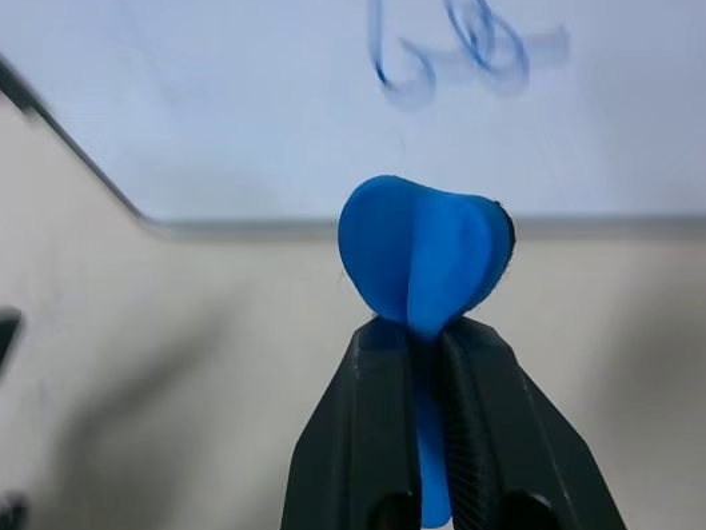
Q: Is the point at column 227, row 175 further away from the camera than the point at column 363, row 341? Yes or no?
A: yes
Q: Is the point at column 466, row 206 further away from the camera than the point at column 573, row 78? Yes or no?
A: no
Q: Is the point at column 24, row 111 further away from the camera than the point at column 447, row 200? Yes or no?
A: yes
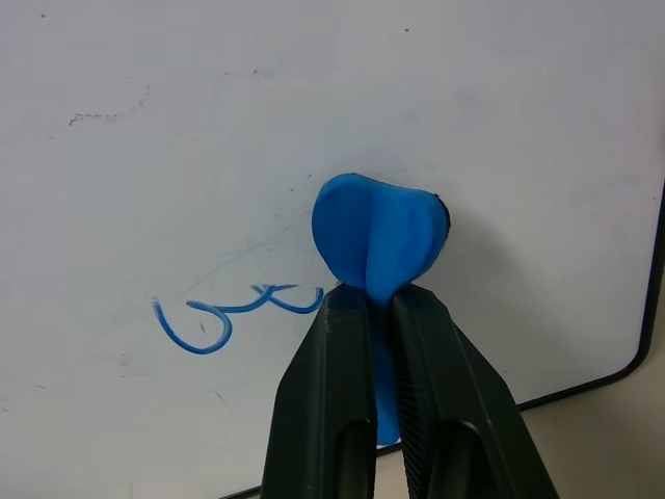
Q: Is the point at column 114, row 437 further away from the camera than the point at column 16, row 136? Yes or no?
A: yes
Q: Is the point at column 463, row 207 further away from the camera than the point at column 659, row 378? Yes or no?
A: no
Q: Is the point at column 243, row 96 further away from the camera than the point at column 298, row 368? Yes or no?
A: yes
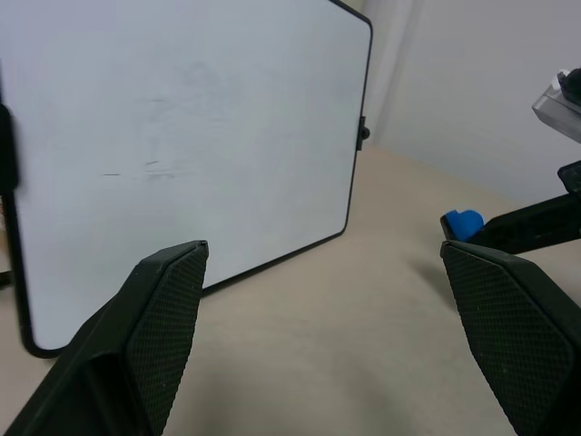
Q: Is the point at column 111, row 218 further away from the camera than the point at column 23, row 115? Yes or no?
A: yes
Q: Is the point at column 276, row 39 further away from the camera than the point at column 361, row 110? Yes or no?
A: no
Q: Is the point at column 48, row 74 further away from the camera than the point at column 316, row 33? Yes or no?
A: no
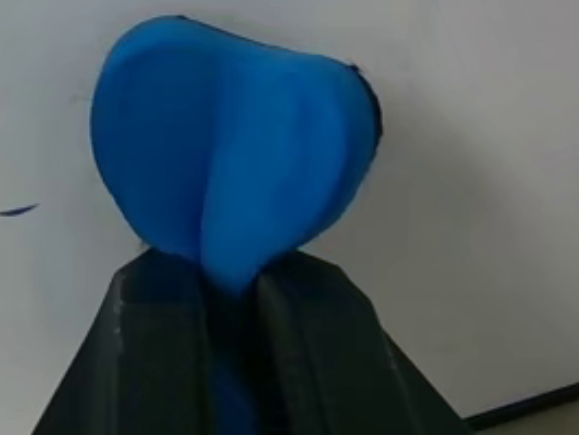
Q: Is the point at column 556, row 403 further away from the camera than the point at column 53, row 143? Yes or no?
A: yes
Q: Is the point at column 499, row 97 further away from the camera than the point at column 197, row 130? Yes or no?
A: yes
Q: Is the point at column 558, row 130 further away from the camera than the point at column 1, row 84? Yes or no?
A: yes
